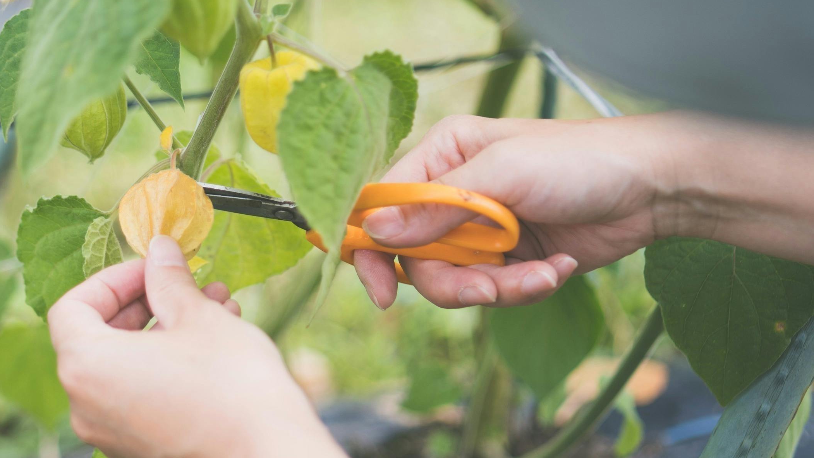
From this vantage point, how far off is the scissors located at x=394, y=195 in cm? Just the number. 80.6
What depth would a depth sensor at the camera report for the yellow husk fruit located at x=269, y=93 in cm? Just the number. 76.1
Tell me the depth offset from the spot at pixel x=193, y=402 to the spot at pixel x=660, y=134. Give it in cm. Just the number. 13.7
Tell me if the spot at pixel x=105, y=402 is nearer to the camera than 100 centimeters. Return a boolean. True
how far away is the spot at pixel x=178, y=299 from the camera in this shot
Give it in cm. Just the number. 75.5
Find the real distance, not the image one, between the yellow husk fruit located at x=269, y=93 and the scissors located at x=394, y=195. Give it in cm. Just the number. 9.4
